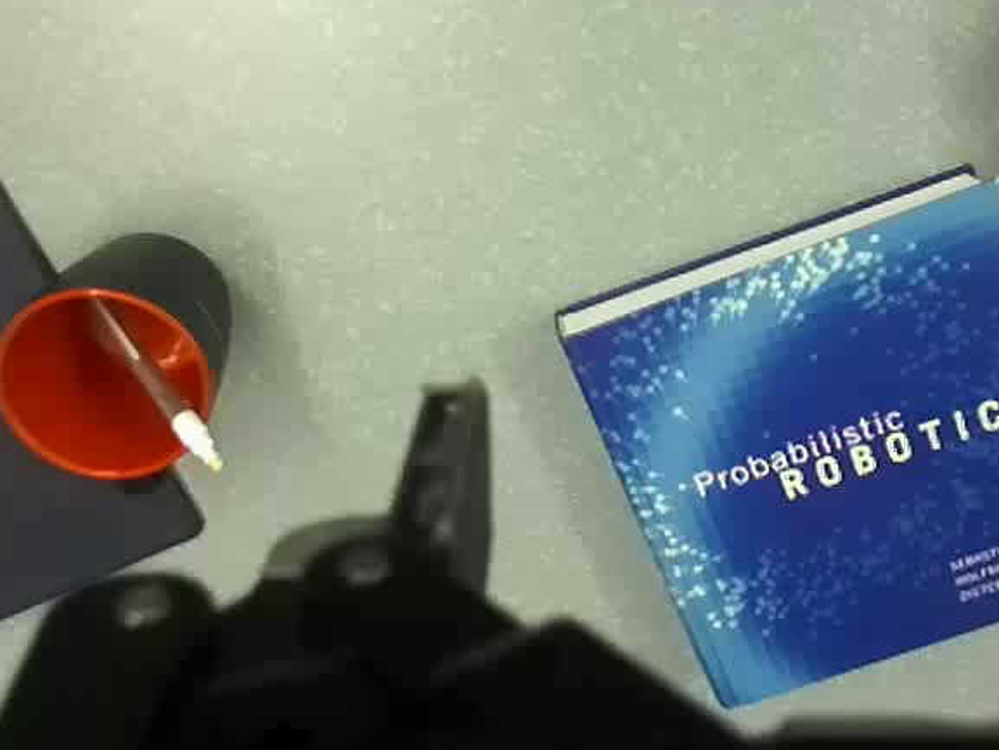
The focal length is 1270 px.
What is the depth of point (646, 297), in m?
0.587
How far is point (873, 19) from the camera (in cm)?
56.4
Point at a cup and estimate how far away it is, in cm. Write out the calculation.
Location: (78, 413)
Edge pixels: (32, 451), (216, 267)
Size in the image = sqrt((216 - 32)^2 + (451 - 267)^2) = 260 px
Real size: about 11.0 cm
Depth = focal length * real size / size in the image = 1270 * 11.0 / 260 = 53.7 cm
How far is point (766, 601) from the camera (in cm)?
63.4
